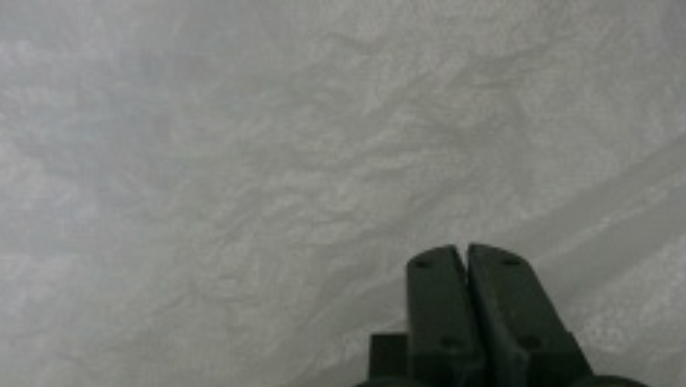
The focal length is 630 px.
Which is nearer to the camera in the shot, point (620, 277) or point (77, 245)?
point (620, 277)

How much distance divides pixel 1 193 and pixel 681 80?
0.497 ft

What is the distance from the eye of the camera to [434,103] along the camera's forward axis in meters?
0.13

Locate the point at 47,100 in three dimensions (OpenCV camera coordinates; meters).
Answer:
(-0.072, -0.022, 0.166)

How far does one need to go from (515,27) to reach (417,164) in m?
0.04

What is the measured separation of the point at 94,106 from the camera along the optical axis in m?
0.16

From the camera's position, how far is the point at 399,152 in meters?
0.13

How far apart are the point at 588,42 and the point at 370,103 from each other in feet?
0.15

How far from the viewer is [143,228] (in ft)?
0.46

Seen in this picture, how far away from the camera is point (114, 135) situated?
0.15 m

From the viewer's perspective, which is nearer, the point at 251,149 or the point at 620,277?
the point at 620,277

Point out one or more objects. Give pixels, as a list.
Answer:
- film (233, 126)

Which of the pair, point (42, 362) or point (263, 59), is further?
point (263, 59)

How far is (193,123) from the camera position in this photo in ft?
0.49

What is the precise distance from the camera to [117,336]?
129 millimetres

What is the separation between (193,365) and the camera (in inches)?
4.78

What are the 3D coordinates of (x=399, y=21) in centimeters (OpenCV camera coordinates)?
(1.3, -3.8, 14.4)

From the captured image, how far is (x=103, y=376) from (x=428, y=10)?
0.10 metres
